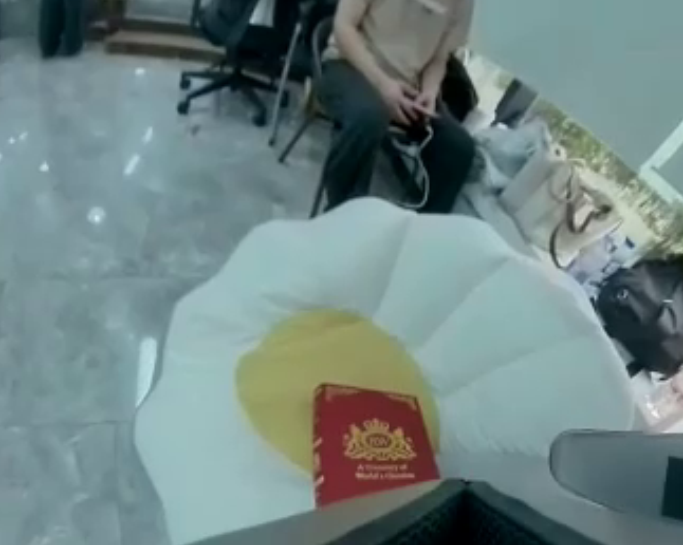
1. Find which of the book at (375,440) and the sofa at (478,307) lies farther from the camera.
I'd go with the sofa.
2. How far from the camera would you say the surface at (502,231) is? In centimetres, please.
It's roughly 92.6 cm from the lens.
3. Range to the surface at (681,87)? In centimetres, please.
Its depth is about 52.0 cm.
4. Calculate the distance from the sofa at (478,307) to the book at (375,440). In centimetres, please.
They're about 34.0 cm apart.
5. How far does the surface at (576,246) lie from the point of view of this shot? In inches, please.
Somewhere near 28.2 in.
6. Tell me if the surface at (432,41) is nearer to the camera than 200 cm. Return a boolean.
true
